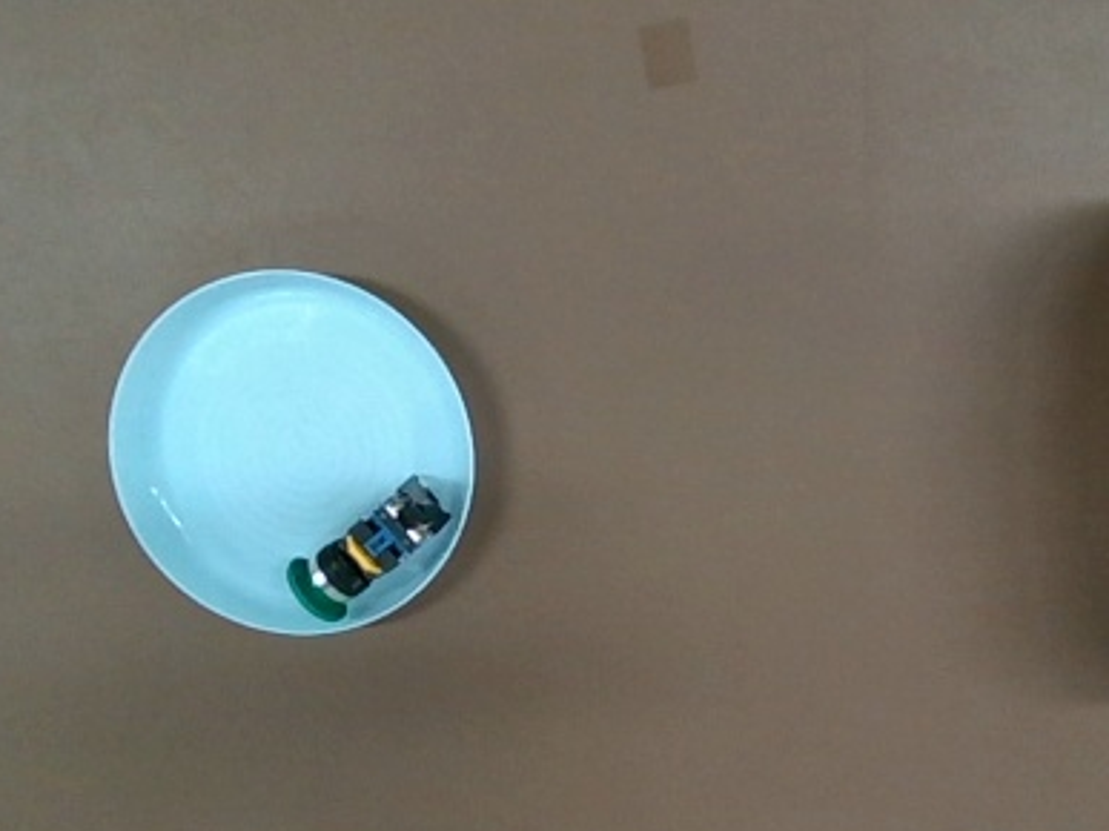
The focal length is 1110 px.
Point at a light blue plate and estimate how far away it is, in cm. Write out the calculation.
Location: (279, 399)
Edge pixels: (158, 320), (423, 585)
Apparent span = sqrt((423 - 158)**2 + (585 - 320)**2) = 375 px
Physical span ~ 18.5 cm
Depth = focal length * physical span / apparent span = 1110 * 18.5 / 375 = 54.8 cm
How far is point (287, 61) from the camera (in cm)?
53.7
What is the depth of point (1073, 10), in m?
0.520
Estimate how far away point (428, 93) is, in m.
0.537
